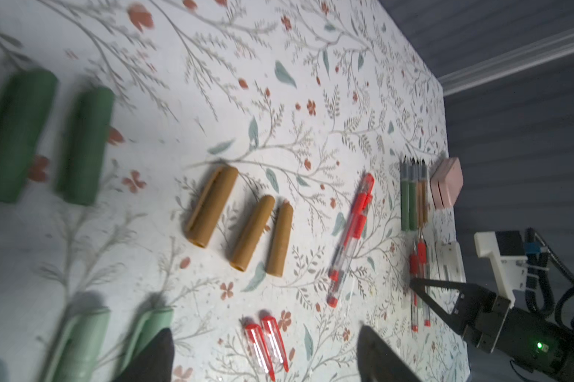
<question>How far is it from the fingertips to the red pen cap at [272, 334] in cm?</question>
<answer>11.2 cm</answer>
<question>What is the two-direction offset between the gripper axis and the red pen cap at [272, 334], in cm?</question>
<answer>0.7 cm right, 8.9 cm down</answer>
